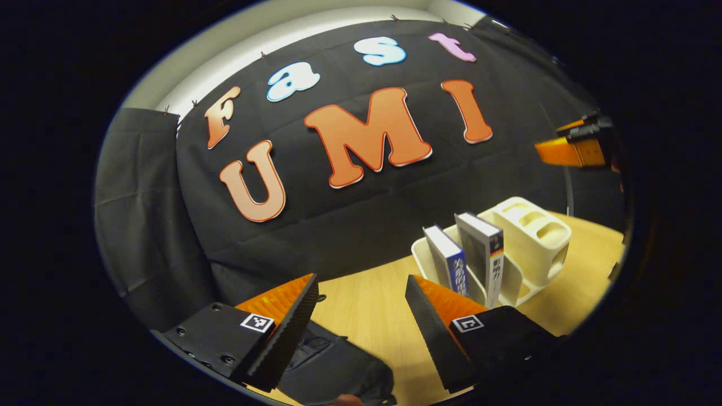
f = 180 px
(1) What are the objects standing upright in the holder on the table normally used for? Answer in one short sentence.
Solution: They are books, which are normally used for reading.
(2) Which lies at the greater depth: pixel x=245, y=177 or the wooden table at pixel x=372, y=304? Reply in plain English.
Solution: Between the wooden table at pixel x=372, y=304 and pixel x=245, y=177, the one that lies farther from the camera is pixel x=245, y=177.
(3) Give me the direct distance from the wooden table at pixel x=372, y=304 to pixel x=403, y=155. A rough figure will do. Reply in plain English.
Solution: The Euclidean distance from the wooden table at pixel x=372, y=304 to pixel x=403, y=155 measures 22 in.
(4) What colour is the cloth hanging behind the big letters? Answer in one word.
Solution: Black
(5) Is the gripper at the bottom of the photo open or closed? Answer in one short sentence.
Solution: The gripper is open.
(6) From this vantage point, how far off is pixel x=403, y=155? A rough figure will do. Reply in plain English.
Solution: The depth of pixel x=403, y=155 is 22 in.
